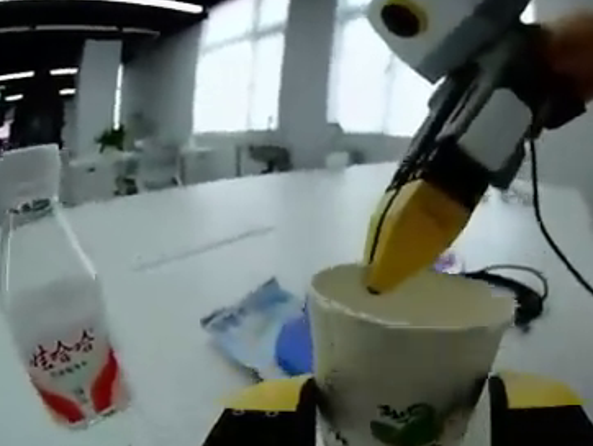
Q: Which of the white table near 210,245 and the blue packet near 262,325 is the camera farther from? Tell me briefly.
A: The white table.
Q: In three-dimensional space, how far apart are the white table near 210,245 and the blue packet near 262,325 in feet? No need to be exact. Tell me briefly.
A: About 1 foot apart.
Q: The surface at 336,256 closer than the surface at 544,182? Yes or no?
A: yes
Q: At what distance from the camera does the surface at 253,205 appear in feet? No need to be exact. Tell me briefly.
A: I'd say 3 feet.
